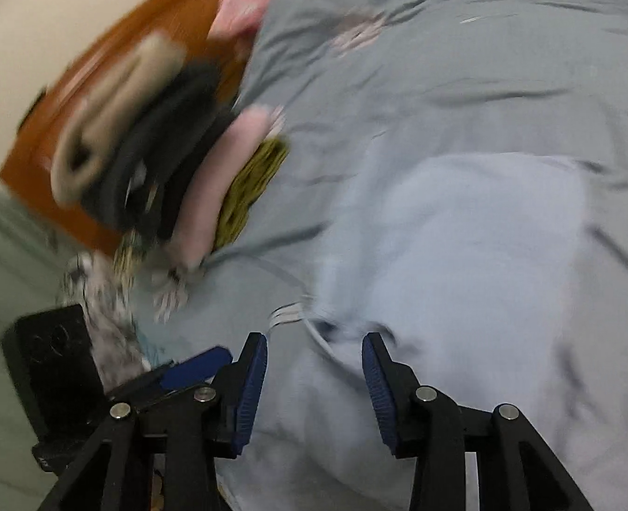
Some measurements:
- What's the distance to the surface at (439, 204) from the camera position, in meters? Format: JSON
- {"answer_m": 0.210}
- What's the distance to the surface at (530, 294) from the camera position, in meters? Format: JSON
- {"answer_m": 0.150}
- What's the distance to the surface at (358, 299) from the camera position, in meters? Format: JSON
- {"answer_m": 0.204}
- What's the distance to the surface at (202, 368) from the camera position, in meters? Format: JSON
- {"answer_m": 0.173}
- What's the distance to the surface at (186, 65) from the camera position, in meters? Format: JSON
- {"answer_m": 0.250}
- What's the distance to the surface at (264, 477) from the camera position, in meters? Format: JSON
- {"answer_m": 0.192}
